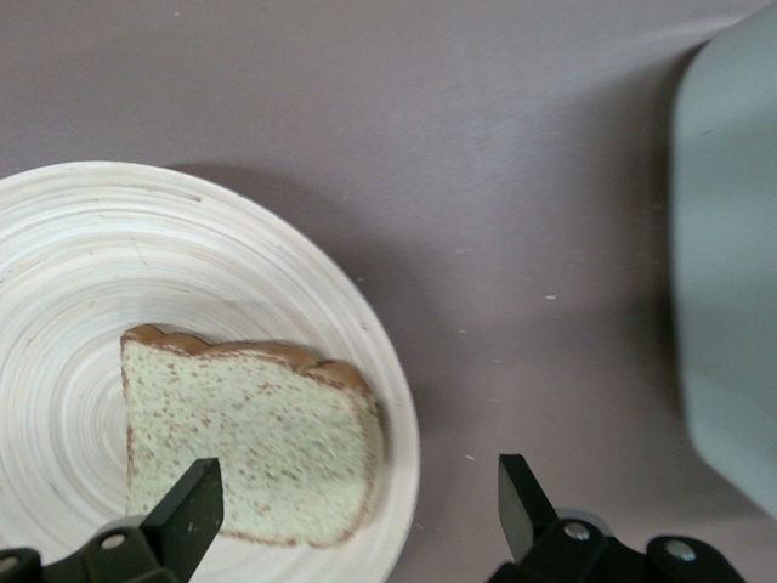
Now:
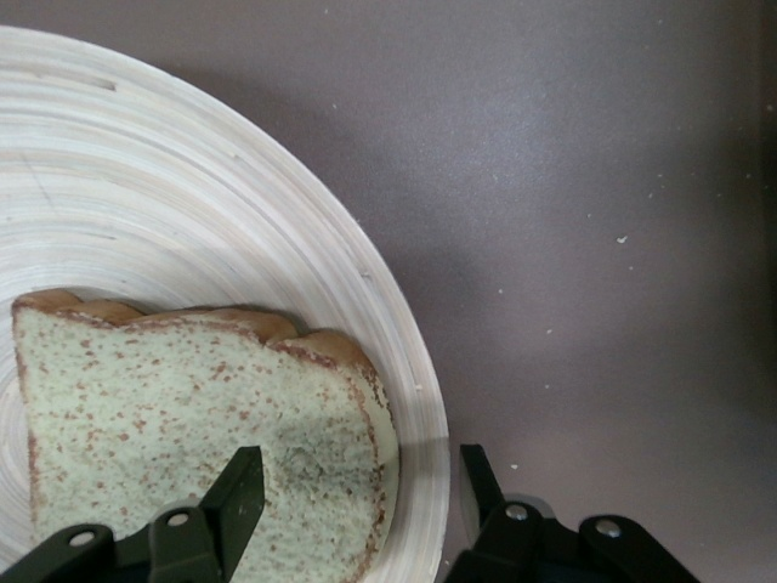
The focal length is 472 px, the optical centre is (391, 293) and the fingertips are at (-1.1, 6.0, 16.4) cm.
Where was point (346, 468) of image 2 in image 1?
[348, 455]
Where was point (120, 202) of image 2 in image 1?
[195, 268]
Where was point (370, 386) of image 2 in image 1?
[366, 402]
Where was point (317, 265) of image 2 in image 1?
[331, 317]
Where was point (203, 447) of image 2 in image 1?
[250, 439]
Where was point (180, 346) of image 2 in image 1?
[237, 370]
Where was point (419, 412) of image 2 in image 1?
[399, 418]
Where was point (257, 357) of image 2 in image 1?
[290, 380]
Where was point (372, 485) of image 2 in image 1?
[366, 467]
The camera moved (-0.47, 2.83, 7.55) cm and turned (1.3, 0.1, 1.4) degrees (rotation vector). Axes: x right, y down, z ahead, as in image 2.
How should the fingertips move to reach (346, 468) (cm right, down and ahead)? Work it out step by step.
In image 1: (348, 455)
Lens distortion: small
Without the rotation = (348, 455) rotated by (-1.3, -0.1, -1.4) degrees = (351, 468)
Shift in x = 351 − 346 = 5 px, too small to triangulate
Estimated depth ≈ 16.0 cm
Right of the camera = (x − centre x) × depth / focal length = (346 − 391) × 16.0 / 472 = -1.5 cm
Down from the camera = (y − centre y) × depth / focal length = (468 − 293) × 16.0 / 472 = 5.9 cm
Offset = (right, down, depth) − fingertips = (-1.5, 5.9, 16.0) − (-1.1, 6.0, 16.4) = (-0.4, -0.1, -0.4) cm
If I closed now, would that point be between the fingertips? yes
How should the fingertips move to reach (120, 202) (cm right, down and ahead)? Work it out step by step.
In image 1: (195, 268)
Lens distortion: small
Without the rotation = (195, 268) rotated by (-1.3, -0.1, -1.4) degrees = (194, 284)
Shift in y = 284 − 202 = 82 px
Pixels from centre = 284 − 293 = -9 px
Depth = (focal length × move down − pixels from centre × move ahead) / shift = (472 × 2.83 − (-9) × 7.55) / 82 = (1335.76 − (-67.95)) / 82 = 1403.71 / 82 = 17.1 cm
Right of the camera = (x − centre x) × depth / focal length = (120 − 391) × 17.1 / 472 = -9.8 cm
Down from the camera = (y − centre y) × depth / focal length = (202 − 293) × 17.1 / 472 = -3.3 cm
Offset = (right, down, depth) − fingertips = (-9.8, -3.3, 17.1) − (-1.1, 6.0, 16.4) = (-8.7, -9.3, 0.7) cm
If I closed now, would that point be between the fingertips? no
